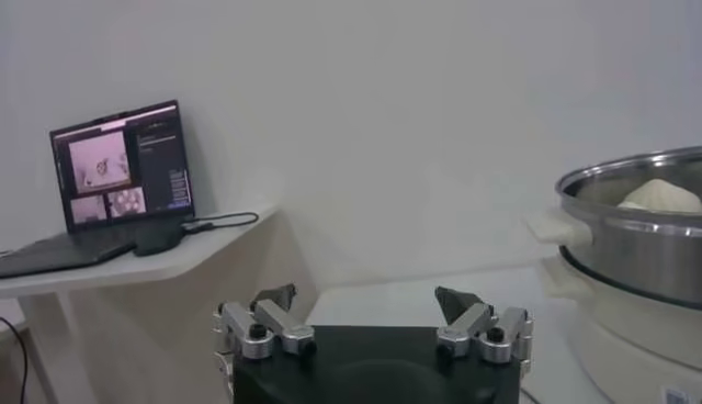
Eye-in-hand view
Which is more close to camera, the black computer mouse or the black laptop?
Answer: Looking at the black computer mouse and the black laptop, the camera sits closer to the black computer mouse.
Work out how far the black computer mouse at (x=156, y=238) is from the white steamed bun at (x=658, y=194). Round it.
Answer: Measured in 3D, the distance from the black computer mouse at (x=156, y=238) to the white steamed bun at (x=658, y=194) is 0.67 m.
